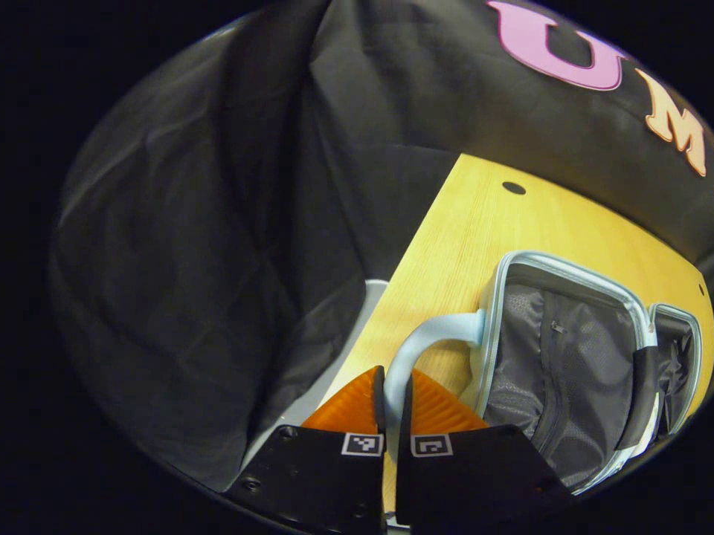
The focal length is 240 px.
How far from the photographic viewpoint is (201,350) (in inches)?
14.03

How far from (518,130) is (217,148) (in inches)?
23.25

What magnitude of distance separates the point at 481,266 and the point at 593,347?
0.17 meters

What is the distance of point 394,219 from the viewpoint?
711 mm

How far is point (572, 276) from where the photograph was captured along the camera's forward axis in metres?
0.15

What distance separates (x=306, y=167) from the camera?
52.5 cm

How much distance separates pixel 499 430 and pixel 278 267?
571mm

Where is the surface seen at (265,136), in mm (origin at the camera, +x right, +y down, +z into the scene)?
(-194, -291, 382)

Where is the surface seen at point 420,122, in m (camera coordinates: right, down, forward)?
(0.132, -0.391, 0.451)

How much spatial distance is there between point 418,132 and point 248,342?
69.2 centimetres

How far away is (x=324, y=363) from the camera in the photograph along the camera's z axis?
2.305 ft

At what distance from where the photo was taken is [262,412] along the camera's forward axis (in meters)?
0.59

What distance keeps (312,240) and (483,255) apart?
1.545 ft

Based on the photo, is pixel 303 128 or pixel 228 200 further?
pixel 303 128

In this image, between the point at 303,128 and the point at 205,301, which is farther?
the point at 303,128

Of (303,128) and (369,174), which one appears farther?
(369,174)

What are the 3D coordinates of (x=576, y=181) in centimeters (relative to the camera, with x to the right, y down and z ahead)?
(51.1, -24.7, 34.9)

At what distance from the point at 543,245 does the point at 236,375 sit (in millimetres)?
679

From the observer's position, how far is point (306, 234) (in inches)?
24.20

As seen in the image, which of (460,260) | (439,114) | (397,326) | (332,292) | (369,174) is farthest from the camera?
(332,292)

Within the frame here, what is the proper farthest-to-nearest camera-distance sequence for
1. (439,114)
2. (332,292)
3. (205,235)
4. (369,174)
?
1. (332,292)
2. (369,174)
3. (439,114)
4. (205,235)

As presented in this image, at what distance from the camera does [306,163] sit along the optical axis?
51.7cm

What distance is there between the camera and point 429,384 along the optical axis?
0.358 ft
